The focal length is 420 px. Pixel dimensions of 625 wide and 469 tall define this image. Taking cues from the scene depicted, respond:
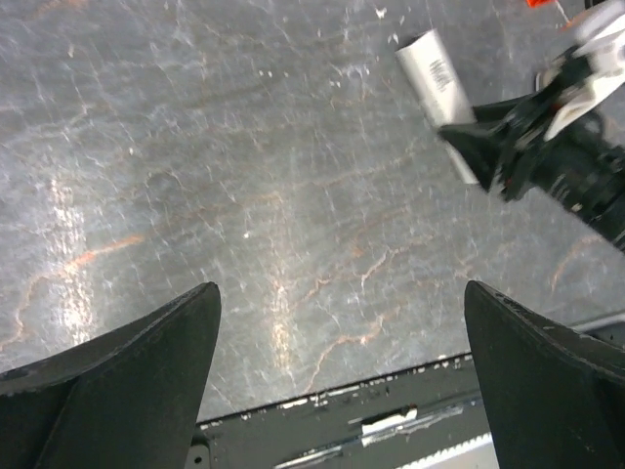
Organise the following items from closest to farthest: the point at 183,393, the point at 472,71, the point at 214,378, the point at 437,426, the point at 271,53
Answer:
the point at 183,393, the point at 271,53, the point at 214,378, the point at 472,71, the point at 437,426

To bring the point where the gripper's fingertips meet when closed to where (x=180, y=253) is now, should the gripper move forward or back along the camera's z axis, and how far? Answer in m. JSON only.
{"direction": "forward", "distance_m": 0.192}

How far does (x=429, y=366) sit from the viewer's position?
18.07 inches

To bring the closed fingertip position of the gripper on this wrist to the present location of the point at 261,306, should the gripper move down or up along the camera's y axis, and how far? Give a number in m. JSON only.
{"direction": "down", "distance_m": 0.044}

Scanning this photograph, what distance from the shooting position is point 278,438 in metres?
0.400

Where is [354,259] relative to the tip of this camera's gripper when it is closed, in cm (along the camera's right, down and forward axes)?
(3.0, 0.5, 25.1)

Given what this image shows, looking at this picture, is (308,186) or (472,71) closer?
(308,186)

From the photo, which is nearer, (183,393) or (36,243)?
(183,393)

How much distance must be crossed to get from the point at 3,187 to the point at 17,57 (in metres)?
0.084

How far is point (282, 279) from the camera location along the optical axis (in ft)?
1.236

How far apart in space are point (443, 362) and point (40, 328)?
382 millimetres

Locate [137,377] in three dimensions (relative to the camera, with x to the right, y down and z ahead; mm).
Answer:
(-37, 30, 92)

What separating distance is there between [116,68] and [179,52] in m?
0.044

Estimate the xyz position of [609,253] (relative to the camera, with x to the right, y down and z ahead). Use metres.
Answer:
(0.412, 0.026, 0.549)

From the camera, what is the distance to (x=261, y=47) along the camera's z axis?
1.103ft

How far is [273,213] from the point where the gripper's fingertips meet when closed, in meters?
0.222

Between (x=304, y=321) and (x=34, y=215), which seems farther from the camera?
(x=304, y=321)

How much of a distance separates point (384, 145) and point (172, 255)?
20.9 centimetres

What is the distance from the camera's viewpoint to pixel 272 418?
15.56 inches

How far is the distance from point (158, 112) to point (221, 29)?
0.079 m

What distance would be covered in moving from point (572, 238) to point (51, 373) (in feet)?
1.901

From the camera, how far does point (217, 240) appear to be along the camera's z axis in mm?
350

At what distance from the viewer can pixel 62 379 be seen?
72mm

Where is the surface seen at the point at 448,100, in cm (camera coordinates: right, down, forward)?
(12.8, -12.6, 38.7)

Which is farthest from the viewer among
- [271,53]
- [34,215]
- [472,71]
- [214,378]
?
[472,71]

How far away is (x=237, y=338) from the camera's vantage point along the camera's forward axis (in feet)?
1.216

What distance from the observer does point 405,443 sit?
460 millimetres
